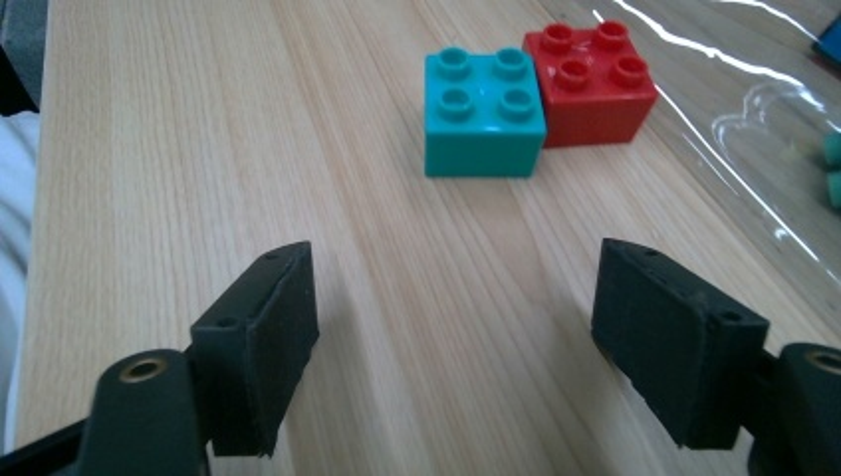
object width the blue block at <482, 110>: 3.1 cm.
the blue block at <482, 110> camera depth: 11.4 cm.
